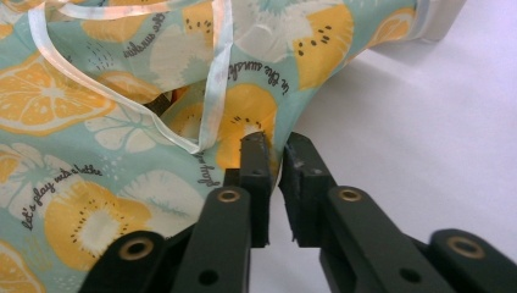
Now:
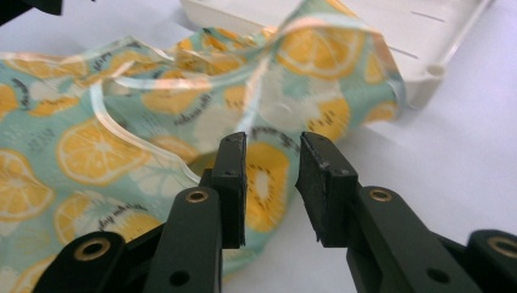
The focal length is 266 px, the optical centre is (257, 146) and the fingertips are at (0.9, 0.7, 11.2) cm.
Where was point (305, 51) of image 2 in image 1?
out of view
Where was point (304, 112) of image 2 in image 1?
[289, 30]
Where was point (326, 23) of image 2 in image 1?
out of view
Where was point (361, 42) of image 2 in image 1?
out of view
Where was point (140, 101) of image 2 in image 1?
[81, 28]
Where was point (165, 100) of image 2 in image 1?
[108, 24]
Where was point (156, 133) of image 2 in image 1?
[105, 68]
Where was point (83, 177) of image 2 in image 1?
[15, 123]
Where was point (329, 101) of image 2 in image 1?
[323, 9]
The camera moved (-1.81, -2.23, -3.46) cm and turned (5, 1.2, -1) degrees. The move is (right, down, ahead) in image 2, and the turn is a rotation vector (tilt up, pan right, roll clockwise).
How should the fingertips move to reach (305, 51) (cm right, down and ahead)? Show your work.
Same point in image 1: out of view, so can't triangulate
Depth by eye ≈ 14.5 cm
Right of the camera = (x − centre x) × depth / focal length = (305 − 257) × 14.5 / 266 = 2.6 cm
Down from the camera = (y − centre y) × depth / focal length = (51 − 146) × 14.5 / 266 = -5.2 cm
From the fingertips = (right, down, depth) − fingertips = (2.6, -5.2, 14.5) − (0.9, 0.7, 11.2) = (1.7, -5.9, 3.3) cm
Would the fingertips close on that exact spot? no
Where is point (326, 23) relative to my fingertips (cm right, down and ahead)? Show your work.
Same point in image 1: out of view, so can't triangulate
Depth by eye ≈ 14.0 cm
Right of the camera = (x − centre x) × depth / focal length = (326 − 257) × 14.0 / 266 = 3.6 cm
Down from the camera = (y − centre y) × depth / focal length = (23 − 146) × 14.0 / 266 = -6.5 cm
From the fingertips = (right, down, depth) − fingertips = (3.6, -6.5, 14.0) − (0.9, 0.7, 11.2) = (2.7, -7.2, 2.8) cm
Would the fingertips close on that exact spot? no
